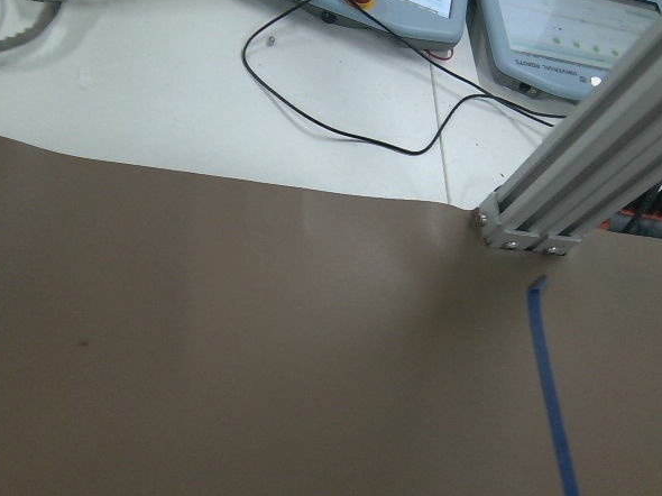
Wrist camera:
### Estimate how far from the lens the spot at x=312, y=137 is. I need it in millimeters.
516 mm.

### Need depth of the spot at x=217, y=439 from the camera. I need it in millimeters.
270 mm.

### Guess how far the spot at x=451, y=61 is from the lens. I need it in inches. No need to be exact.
24 in.

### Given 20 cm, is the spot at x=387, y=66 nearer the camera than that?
No.

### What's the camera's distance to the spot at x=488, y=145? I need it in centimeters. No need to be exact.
57 cm.

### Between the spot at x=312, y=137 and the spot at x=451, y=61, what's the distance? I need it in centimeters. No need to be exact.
22 cm.

